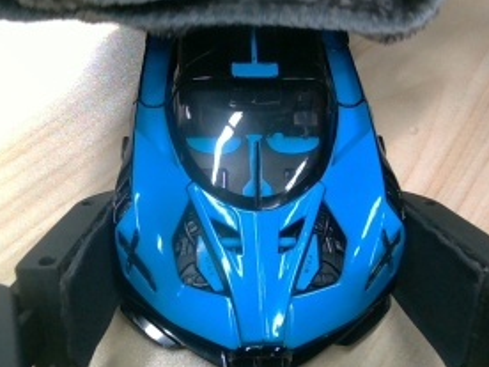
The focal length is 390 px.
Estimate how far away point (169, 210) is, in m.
0.08
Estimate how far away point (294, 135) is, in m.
0.09
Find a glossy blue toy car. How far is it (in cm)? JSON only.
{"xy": [259, 215], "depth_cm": 8.0}
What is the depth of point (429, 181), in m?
0.12
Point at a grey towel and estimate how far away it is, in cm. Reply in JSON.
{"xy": [381, 9], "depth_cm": 8.5}
